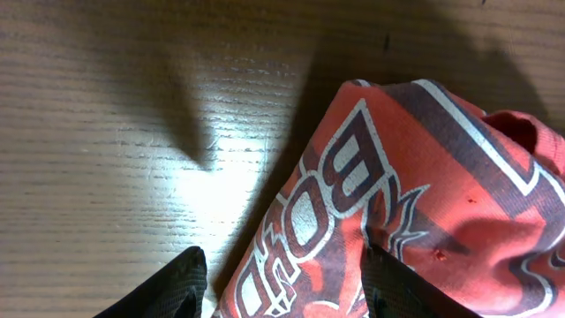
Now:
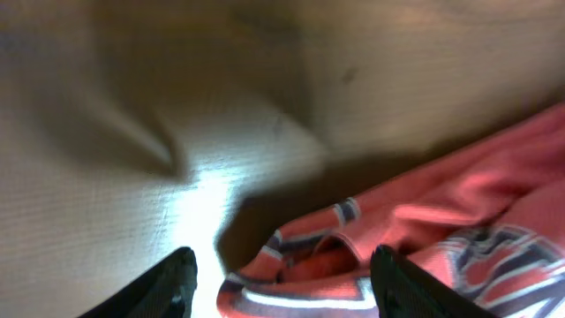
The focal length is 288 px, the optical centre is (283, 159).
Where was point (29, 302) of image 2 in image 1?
[76, 178]
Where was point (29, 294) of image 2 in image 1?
[78, 170]
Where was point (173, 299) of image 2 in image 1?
on the gripper
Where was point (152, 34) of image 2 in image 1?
out of view
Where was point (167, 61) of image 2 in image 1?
out of view
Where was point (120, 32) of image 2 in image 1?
out of view
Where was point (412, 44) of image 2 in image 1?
out of view
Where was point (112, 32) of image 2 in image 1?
out of view
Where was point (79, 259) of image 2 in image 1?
[134, 144]
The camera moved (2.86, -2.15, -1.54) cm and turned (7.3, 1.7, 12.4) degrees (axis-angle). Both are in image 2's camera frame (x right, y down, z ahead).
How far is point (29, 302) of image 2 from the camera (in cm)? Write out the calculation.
Same point in image 1: (76, 178)
Lens distortion: small
Corrected for the turn = (76, 178) rotated by (-7.3, -1.7, -12.4) degrees = (70, 264)
Disparity in x = 70 - 29 = 41 px
Pixels from centre = 70 - 283 = -213 px
Depth = (focal length · move right - pixels from centre · move ahead) / disparity = (288 · 2.86 - (-213) · (-1.54)) / 41 = (823.68 - 328.02) / 41 = 495.66 / 41 = 12.1 cm
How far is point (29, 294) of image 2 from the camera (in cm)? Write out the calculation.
Same point in image 1: (78, 170)
Lens distortion: small
Corrected for the turn = (78, 170) rotated by (-7.3, -1.7, -12.4) degrees = (71, 255)
Disparity in x = 71 - 29 = 42 px
Pixels from centre = 71 - 283 = -212 px
Depth = (focal length · move right - pixels from centre · move ahead) / disparity = (288 · 2.86 - (-212) · (-1.54)) / 42 = (823.68 - 326.48) / 42 = 497.2 / 42 = 11.8 cm
